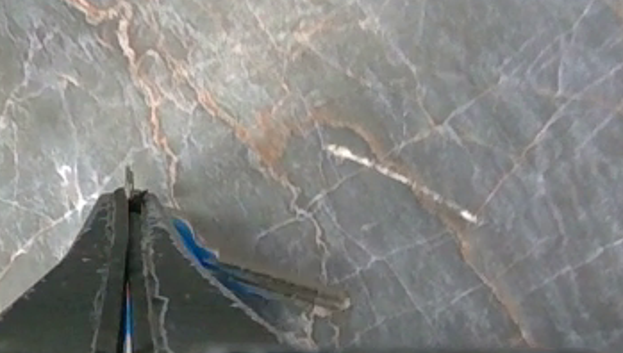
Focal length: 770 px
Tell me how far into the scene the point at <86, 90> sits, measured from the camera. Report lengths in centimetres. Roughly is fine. 18 centimetres
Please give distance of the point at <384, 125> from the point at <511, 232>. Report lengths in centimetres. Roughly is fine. 3 centimetres
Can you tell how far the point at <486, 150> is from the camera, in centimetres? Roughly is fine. 17 centimetres
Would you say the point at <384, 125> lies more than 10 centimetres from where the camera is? yes
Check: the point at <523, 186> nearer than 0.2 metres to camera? yes
